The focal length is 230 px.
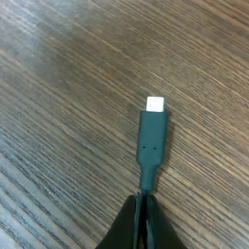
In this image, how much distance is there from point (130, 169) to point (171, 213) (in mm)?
27

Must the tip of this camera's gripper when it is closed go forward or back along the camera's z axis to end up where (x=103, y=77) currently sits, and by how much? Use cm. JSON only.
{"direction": "forward", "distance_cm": 2.0}

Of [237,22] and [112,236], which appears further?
[237,22]

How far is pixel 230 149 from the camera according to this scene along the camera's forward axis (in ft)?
0.329

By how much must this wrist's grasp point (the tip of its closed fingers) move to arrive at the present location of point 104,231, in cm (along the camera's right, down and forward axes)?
(-1.6, 1.3, 0.6)

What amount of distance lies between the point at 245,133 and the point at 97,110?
0.235 ft

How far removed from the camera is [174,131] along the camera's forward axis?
0.345ft

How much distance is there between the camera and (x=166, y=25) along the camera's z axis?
0.380ft

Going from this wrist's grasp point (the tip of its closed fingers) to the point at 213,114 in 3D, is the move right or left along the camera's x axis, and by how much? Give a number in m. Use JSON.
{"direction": "right", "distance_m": 0.035}

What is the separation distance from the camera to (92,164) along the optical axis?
0.351 feet

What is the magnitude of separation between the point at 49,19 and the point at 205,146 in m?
0.106

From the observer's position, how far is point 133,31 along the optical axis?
0.117 metres

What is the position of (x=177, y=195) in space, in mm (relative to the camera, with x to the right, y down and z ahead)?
(24, 32, 100)

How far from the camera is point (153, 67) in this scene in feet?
0.369

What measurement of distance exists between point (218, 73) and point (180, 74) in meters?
0.019

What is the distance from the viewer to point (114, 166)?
0.346 ft

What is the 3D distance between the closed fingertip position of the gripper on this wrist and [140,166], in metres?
0.017

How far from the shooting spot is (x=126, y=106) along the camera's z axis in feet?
0.362

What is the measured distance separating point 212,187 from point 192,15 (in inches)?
3.46

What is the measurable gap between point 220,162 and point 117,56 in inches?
2.84

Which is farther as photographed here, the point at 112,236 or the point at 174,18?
the point at 174,18

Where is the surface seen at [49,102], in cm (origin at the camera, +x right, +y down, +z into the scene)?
(-3.7, -1.1, 11.5)

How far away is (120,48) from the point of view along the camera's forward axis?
0.382ft

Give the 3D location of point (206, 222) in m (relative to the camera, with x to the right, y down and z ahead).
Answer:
(0.036, 0.043, 0.096)

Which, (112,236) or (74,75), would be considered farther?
(74,75)
